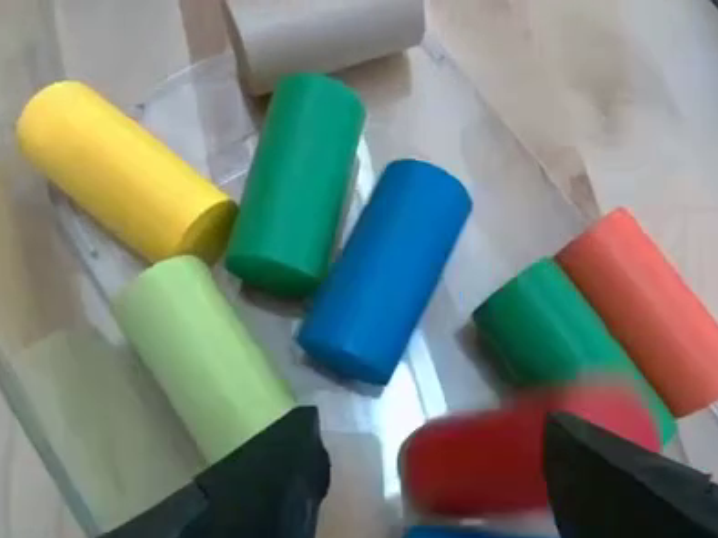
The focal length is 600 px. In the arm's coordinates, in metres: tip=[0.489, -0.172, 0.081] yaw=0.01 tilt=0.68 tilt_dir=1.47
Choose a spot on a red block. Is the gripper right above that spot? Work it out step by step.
Red block: at (512, 462)
Spot straight below the gripper: (397, 464)
Gap right in the picture ≈ 0.022 m
Gap up in the picture ≈ -0.003 m
Picture right, in the arm's axes = (cos(yaw), sin(yaw)) = (cos(0.01), sin(0.01)) = (1.000, 0.010)
Picture up, in the arm's axes = (-sin(yaw), cos(yaw)) = (-0.010, 1.000)
Move = gap right · picture right + gap up · picture up = 0.022 · (1.000, 0.010) + (-0.003) · (-0.010, 1.000) = (0.022, -0.003) m
Goal = tip + move = (0.489, -0.172) + (0.022, -0.003) = (0.511, -0.175) m
Distance to move = √(0.022² + (-0.003)²) = 0.022 m
Lined up (within 0.02 m)? 0.022 ≥ 0.02, so no
